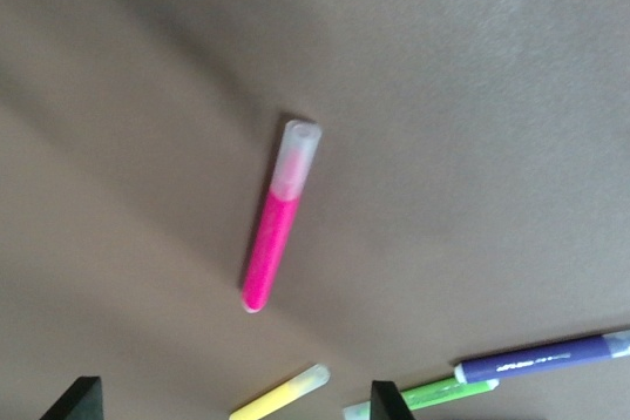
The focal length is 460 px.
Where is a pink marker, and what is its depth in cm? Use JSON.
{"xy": [302, 136], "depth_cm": 19.3}
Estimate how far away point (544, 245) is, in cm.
24.2
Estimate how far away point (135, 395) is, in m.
0.41
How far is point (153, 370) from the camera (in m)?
0.37
